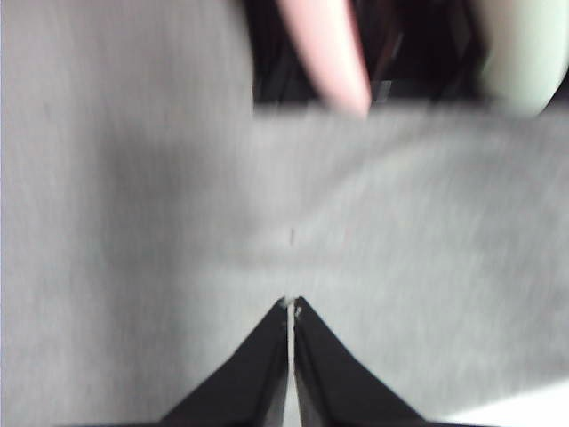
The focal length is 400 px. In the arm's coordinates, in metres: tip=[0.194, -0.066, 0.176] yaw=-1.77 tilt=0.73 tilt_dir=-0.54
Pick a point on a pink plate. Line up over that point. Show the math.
Pink plate: pixel (324, 49)
Spot straight below the gripper: (226, 331)
Offset right in the picture ~ 0.030 m
Offset up in the picture ~ 0.138 m
Picture right, in the arm's axes = (cos(yaw), sin(yaw)) = (cos(-1.77), sin(-1.77)) = (-0.198, -0.980)
Picture up, in the arm's axes = (-sin(yaw), cos(yaw)) = (0.980, -0.198)
Move = offset right * picture right + offset up * picture up = 0.030 * (-0.198, -0.980) + 0.138 * (0.980, -0.198) = (0.129, -0.057) m
Goal = tip + move = (0.194, -0.066) + (0.129, -0.057) = (0.323, -0.123) m
Length of the move = sqrt(0.129**2 + (-0.057)**2) = 0.141 m
Lined up before the move (within 0.02 m)? 0.141 >= 0.02, so no
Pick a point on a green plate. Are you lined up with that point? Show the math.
Green plate: pixel (524, 53)
Spot straight below the gripper: (226, 331)
Offset right in the picture ~ 0.159 m
Offset up in the picture ~ 0.159 m
Picture right, in the arm's axes = (cos(yaw), sin(yaw)) = (cos(-1.77), sin(-1.77)) = (-0.198, -0.980)
Picture up, in the arm's axes = (-sin(yaw), cos(yaw)) = (0.980, -0.198)
Move = offset right * picture right + offset up * picture up = 0.159 * (-0.198, -0.980) + 0.159 * (0.980, -0.198) = (0.124, -0.187) m
Goal = tip + move = (0.194, -0.066) + (0.124, -0.187) = (0.318, -0.253) m
Length of the move = sqrt(0.124**2 + (-0.187)**2) = 0.224 m
Lined up (within 0.02 m)? 0.224 >= 0.02, so no
